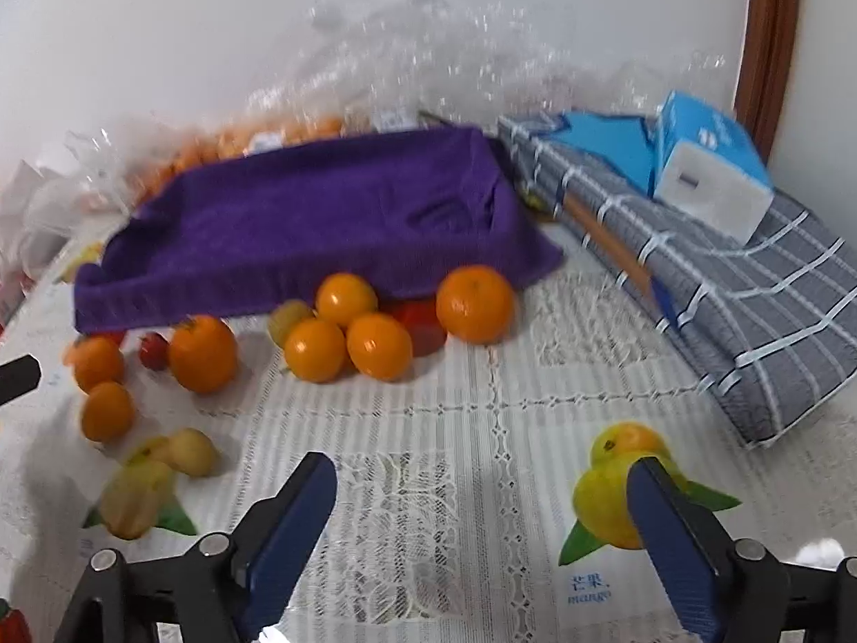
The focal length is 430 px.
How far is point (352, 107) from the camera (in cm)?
42.3
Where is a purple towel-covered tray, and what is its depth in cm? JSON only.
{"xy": [239, 236], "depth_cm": 30.5}
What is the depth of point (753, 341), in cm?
18.1
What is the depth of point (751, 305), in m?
0.21
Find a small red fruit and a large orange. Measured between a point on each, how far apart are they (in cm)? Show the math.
Small red fruit: pixel (152, 348), depth ≈ 20.7 cm
Large orange: pixel (473, 296), depth ≈ 21.4 cm
Offset across the image ≈ 20.3 cm
Depth offset = 21.4 − 20.7 = 0.7 cm
Distance = √(offset across the image² + depth offset²) = √(20.3² + 0.7²) = 20.3 cm
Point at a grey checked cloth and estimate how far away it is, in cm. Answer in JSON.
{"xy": [780, 317], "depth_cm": 21.1}
